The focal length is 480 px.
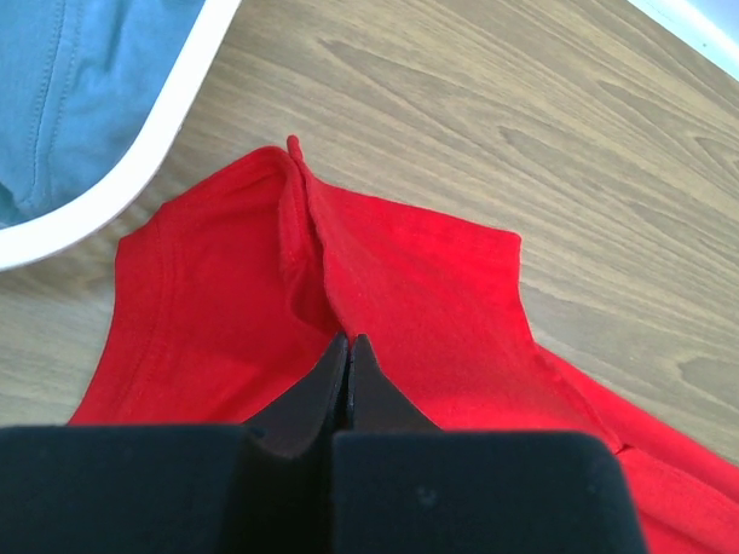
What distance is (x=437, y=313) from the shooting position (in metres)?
0.27

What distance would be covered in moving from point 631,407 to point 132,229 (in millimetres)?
327

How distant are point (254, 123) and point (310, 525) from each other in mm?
234

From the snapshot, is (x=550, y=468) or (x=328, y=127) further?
(x=328, y=127)

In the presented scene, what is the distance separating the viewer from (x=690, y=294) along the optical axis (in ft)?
1.15

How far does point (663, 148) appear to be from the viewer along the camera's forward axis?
1.147 feet

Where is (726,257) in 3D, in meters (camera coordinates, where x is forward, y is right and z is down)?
(0.366, 0.279, -0.016)

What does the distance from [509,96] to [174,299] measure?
0.24 m

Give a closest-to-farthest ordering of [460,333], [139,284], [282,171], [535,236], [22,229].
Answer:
[22,229]
[139,284]
[282,171]
[460,333]
[535,236]

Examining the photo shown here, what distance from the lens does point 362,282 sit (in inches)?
10.21

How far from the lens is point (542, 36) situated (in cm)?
31.8

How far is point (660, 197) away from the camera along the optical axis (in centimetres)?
34.7

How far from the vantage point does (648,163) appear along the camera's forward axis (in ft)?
1.13

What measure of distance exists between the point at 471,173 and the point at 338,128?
8.7 cm

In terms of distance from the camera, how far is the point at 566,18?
0.33m

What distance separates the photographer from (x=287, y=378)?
0.25 meters

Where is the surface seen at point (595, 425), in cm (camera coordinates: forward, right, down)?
(30.4, 14.7, 9.6)

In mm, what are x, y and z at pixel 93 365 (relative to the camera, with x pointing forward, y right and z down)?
(224, -132, 43)

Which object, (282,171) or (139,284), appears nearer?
(139,284)

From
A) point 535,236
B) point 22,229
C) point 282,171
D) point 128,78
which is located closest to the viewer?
point 22,229

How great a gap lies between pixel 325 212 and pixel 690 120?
0.984 ft

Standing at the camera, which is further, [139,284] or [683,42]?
[683,42]

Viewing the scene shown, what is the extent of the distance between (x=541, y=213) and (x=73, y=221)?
0.26m
